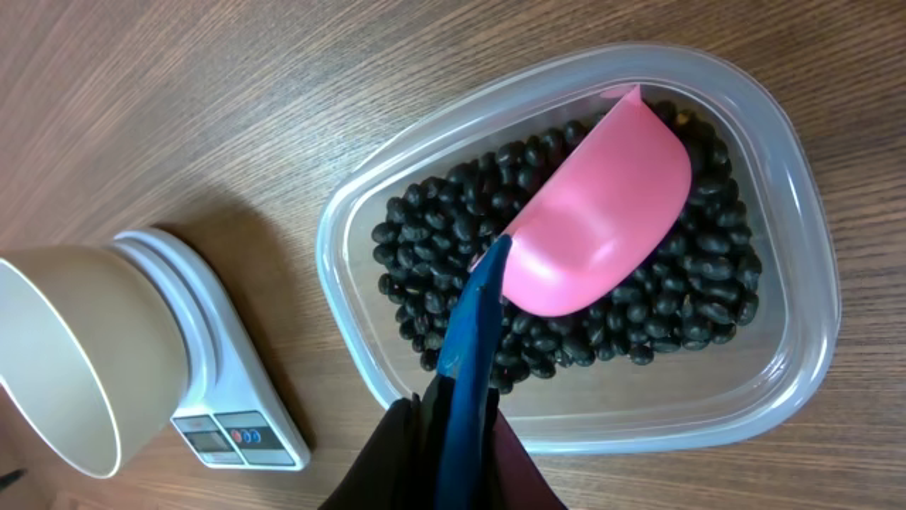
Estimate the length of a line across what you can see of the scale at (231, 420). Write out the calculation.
Actual span ≈ 21.5 cm
Edges: (132, 230), (257, 469)
Span in pixels = √((257 - 132)² + (469 - 230)²) = 270 px
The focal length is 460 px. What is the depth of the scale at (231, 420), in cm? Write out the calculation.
Distance = focal length · actual span / span in pixels = 460 · 21.5 / 270 = 36.6 cm
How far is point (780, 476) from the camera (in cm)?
20.0
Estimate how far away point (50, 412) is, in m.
0.349
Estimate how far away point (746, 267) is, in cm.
14.4
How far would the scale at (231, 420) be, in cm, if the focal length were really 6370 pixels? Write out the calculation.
Distance = focal length · actual span / span in pixels = 6370 · 21.5 / 270 = 507.2 cm
